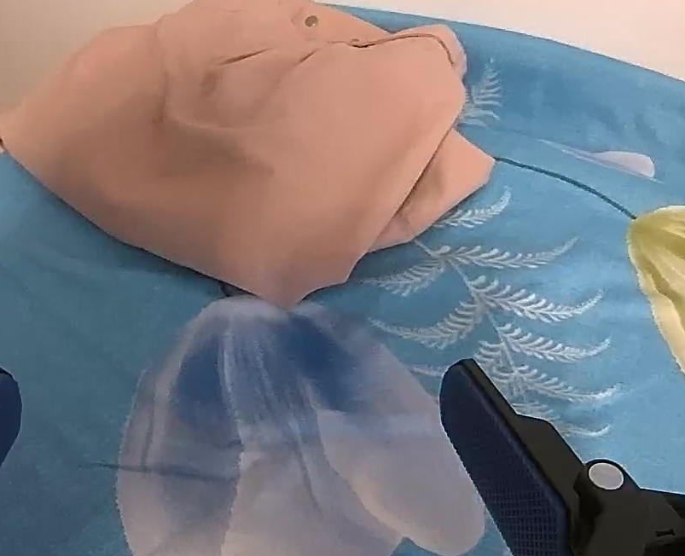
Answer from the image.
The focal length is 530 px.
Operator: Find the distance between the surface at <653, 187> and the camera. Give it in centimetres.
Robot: 27.0
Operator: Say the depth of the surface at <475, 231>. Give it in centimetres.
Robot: 24.8
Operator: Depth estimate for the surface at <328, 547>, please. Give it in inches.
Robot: 5.6
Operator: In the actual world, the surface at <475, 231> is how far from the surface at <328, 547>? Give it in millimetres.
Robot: 160
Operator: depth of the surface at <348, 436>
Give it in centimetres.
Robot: 17.1
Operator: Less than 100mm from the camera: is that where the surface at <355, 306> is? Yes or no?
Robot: No
